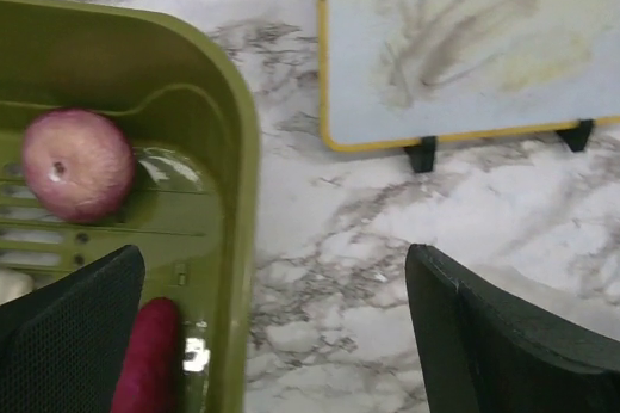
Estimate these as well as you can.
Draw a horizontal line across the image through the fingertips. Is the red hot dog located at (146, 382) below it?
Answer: Yes.
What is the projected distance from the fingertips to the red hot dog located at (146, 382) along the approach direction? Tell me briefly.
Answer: 2.7 centimetres from the fingertips.
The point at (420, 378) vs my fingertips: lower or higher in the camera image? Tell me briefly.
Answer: The point at (420, 378) is lower in the camera image.
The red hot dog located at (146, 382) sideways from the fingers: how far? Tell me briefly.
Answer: Approximately 8.2 centimetres left.
